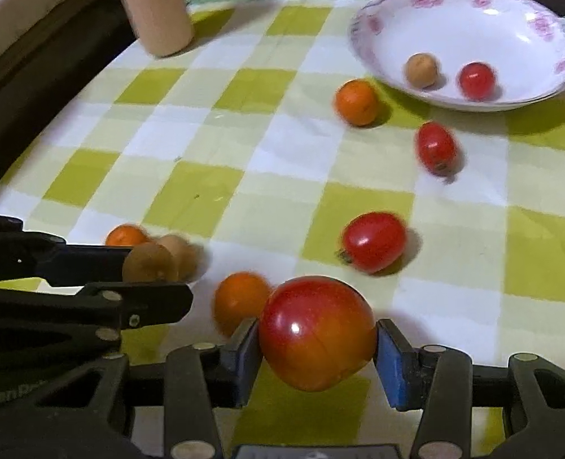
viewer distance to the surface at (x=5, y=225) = 16 cm.
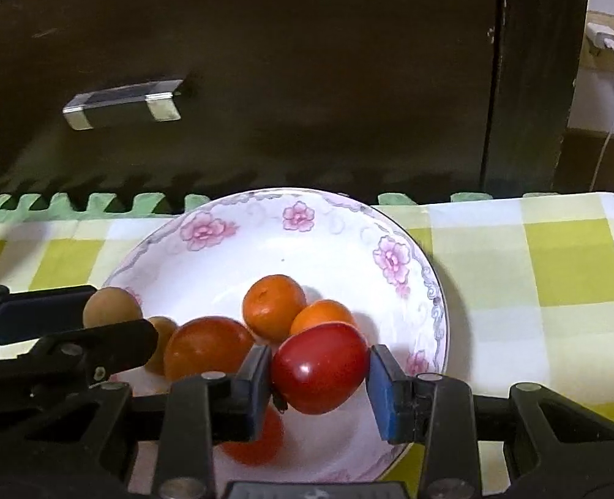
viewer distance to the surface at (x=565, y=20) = 18 cm.
